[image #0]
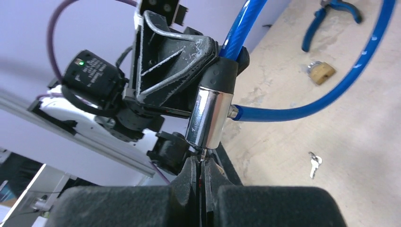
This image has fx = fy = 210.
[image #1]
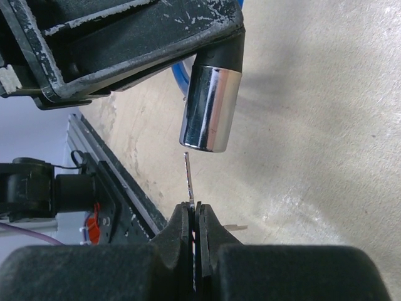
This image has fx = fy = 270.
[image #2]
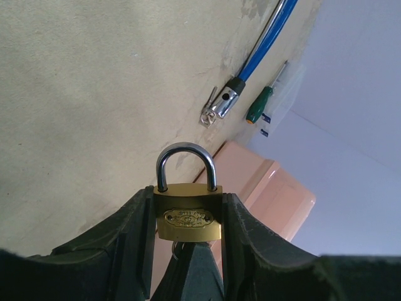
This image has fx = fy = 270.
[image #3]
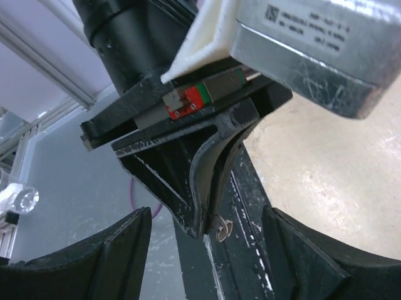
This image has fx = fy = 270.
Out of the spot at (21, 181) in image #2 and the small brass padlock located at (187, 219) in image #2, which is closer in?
small brass padlock located at (187, 219) in image #2
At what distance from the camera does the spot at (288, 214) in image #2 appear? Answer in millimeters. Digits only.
492
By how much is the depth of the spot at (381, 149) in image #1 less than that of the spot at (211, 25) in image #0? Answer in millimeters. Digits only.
536
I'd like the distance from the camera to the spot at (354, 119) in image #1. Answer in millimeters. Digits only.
145
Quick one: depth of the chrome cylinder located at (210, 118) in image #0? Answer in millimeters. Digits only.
126
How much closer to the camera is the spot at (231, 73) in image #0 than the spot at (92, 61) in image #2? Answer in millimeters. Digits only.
43
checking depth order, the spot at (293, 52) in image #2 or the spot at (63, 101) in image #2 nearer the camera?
spot at (63, 101) in image #2
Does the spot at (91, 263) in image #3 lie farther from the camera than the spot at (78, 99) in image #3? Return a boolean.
False
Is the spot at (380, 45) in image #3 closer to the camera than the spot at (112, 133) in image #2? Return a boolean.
True
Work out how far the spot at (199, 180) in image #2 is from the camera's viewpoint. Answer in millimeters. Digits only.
544
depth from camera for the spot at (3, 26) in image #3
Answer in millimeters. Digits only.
583
